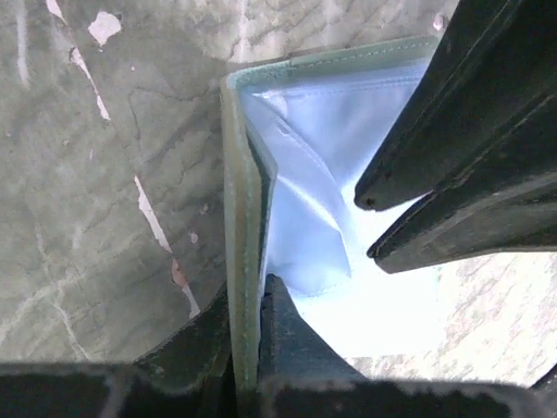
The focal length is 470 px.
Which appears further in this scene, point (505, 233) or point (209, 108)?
point (209, 108)

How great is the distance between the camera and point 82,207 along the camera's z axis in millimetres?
122

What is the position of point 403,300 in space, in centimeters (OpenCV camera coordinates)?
(4.6, 3.4, 17.4)

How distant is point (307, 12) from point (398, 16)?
35mm

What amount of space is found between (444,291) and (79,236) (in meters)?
0.15

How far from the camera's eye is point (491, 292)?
0.23m

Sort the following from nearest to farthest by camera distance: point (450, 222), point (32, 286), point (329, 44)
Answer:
point (450, 222)
point (32, 286)
point (329, 44)

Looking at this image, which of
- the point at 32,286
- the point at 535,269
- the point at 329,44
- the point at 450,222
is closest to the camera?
the point at 450,222

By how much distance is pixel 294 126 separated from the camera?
0.460 feet

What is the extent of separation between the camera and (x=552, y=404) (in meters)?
0.30

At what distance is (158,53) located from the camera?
0.12m

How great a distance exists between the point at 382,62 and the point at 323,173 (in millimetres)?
40

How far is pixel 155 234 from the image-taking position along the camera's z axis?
0.439ft

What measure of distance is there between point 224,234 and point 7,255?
0.193 ft

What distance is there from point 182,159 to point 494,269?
16.5cm

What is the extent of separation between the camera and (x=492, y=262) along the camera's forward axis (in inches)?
8.68

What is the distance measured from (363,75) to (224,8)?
46 millimetres

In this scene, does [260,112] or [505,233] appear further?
[260,112]

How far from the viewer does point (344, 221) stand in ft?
0.48

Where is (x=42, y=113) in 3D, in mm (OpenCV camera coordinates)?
(-56, -23, 112)

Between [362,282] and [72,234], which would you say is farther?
[362,282]

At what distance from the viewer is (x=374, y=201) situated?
126 millimetres

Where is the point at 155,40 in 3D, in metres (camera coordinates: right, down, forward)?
(-0.031, -0.042, 0.120)
